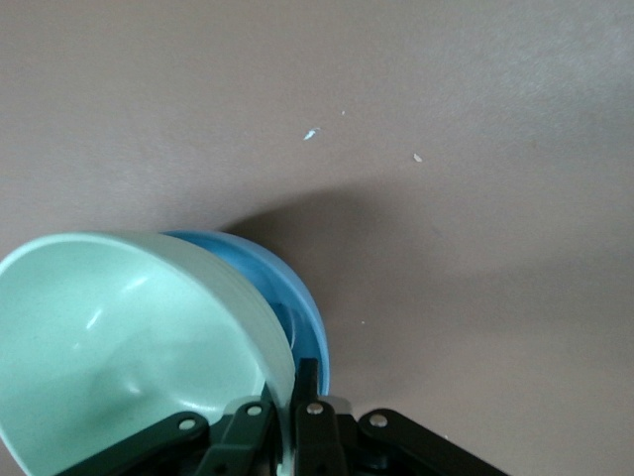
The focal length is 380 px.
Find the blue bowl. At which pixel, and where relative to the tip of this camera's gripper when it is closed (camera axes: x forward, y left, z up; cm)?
(297, 307), offset (2.1, 0.0, 2.7)

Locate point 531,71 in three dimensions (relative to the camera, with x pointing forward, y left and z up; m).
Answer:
(0.182, -0.102, 0.080)

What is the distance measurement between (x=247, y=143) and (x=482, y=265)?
145 millimetres

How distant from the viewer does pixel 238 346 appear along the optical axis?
0.621 ft

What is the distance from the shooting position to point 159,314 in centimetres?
19.2

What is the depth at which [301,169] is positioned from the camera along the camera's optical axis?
21.1 centimetres

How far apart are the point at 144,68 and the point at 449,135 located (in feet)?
0.56

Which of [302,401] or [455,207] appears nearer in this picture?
[302,401]

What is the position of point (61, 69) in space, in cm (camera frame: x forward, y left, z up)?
(22.0, 15.0, 9.8)

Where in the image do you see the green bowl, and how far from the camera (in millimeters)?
[128,336], 191 millimeters

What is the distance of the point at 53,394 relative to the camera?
168 millimetres

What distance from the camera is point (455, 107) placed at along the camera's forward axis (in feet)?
0.63

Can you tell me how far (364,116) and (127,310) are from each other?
0.15 m

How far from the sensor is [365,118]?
0.655 ft

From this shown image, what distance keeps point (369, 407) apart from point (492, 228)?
128mm

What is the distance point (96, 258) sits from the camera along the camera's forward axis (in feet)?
0.53

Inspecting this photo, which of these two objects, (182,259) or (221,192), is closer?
(182,259)

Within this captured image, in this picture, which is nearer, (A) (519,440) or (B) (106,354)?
(B) (106,354)

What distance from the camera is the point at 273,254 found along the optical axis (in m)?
0.22
